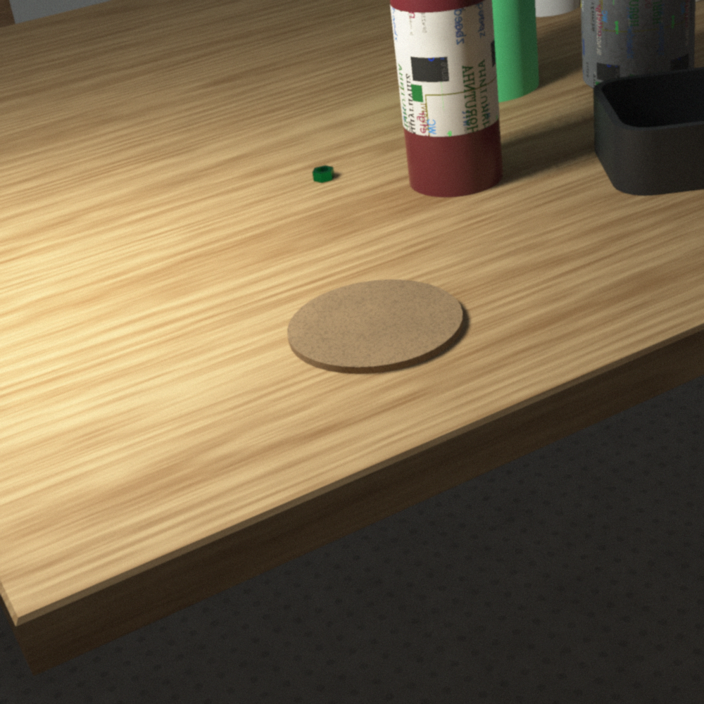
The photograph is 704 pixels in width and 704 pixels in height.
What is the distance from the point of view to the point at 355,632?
1.79 metres

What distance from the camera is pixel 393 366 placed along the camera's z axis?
58.5cm

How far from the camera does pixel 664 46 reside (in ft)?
2.76

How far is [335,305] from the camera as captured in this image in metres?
0.64

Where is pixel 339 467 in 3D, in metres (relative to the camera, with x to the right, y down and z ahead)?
(-0.005, 0.049, 0.523)

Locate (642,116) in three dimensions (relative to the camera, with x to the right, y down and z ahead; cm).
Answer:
(18.9, -15.3, 79.3)

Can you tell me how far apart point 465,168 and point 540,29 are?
0.34 metres

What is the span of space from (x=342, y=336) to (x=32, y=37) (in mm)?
752

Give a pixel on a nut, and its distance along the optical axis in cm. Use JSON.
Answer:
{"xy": [323, 174], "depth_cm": 79.6}

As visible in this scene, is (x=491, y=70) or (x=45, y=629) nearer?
(x=45, y=629)

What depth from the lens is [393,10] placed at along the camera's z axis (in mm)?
716

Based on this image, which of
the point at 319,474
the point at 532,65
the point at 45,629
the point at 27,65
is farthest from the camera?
the point at 27,65

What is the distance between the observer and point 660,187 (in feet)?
2.35

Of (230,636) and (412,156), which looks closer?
(412,156)

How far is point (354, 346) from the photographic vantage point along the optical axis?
23.69 inches

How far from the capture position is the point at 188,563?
491 millimetres

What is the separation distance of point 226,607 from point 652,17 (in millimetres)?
1278

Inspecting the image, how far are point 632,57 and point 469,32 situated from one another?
0.19 metres
